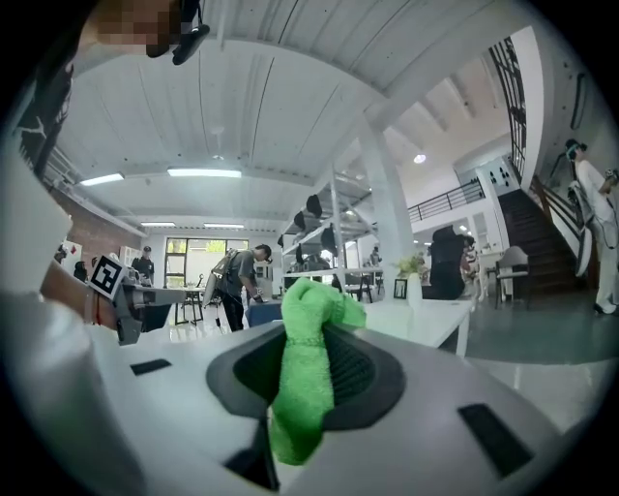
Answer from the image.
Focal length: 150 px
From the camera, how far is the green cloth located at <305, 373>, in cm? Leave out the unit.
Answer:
7.6
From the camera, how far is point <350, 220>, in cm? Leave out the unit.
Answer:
123.5
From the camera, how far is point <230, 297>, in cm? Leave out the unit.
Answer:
158.3
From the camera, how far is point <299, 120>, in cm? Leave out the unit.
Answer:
151.0
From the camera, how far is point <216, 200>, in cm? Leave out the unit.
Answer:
309.6
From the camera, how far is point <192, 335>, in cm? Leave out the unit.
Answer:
186.4
